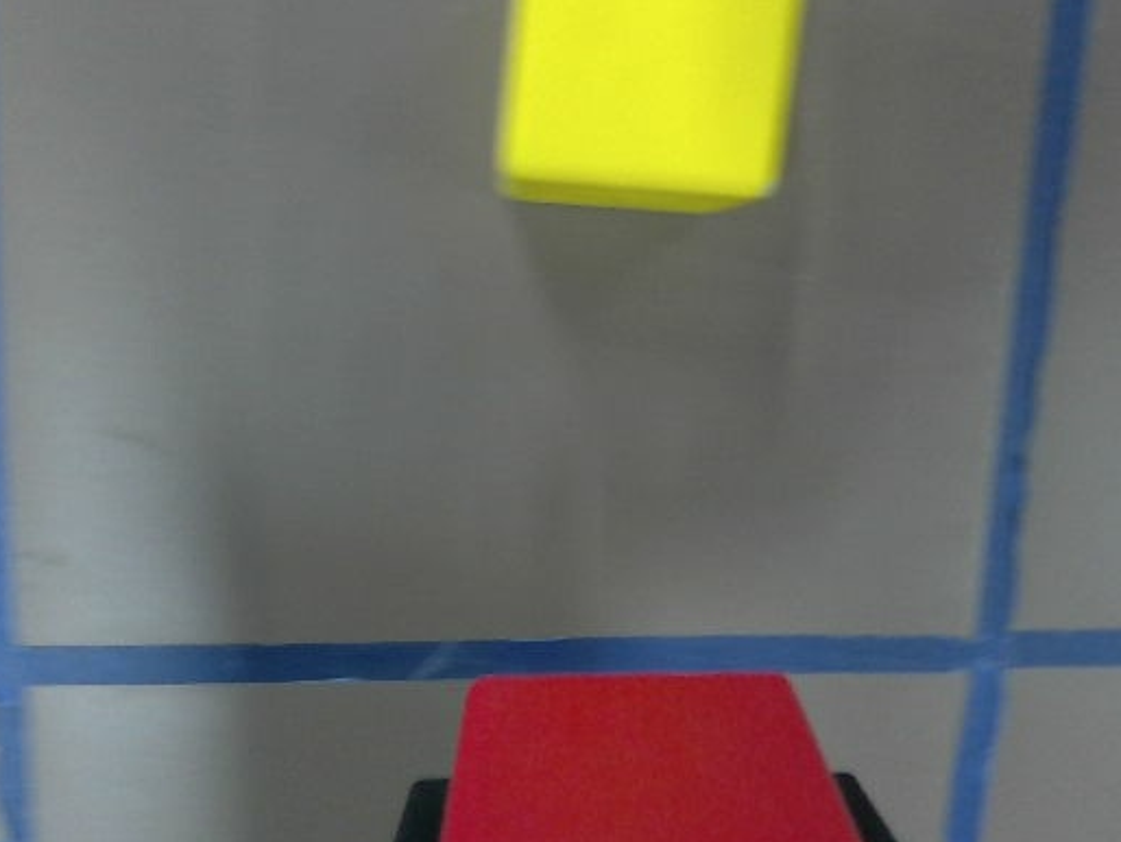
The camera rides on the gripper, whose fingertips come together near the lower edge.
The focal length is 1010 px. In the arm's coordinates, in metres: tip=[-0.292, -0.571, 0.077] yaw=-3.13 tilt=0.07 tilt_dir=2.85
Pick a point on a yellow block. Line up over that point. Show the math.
Yellow block: pixel (648, 49)
Spot straight below the gripper: (579, 653)
Offset right in the image: about 0.010 m
Offset up in the image: about 0.128 m
Image right, in the arm's axes = (cos(yaw), sin(yaw)) = (cos(-3.13), sin(-3.13)) = (-1.000, -0.012)
Image up, in the arm's axes = (-sin(yaw), cos(yaw)) = (0.012, -1.000)
Move = offset right * image right + offset up * image up = 0.010 * (-1.000, -0.012) + 0.128 * (0.012, -1.000) = (-0.008, -0.128) m
Target = tip + move = (-0.292, -0.571) + (-0.008, -0.128) = (-0.300, -0.699) m
Distance to move = sqrt((-0.008)^2 + (-0.128)^2) = 0.128 m
Lined up to begin with (within 0.02 m)? 0.128 >= 0.02, so no
